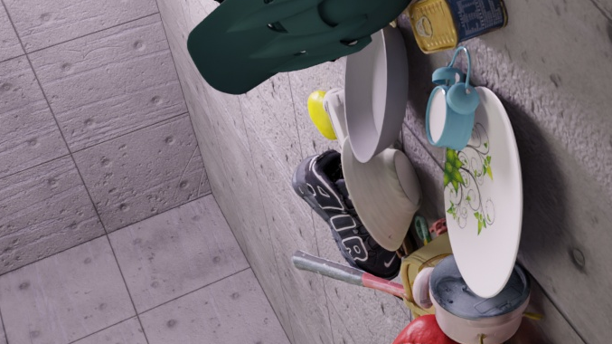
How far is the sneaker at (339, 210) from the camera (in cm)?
135.4
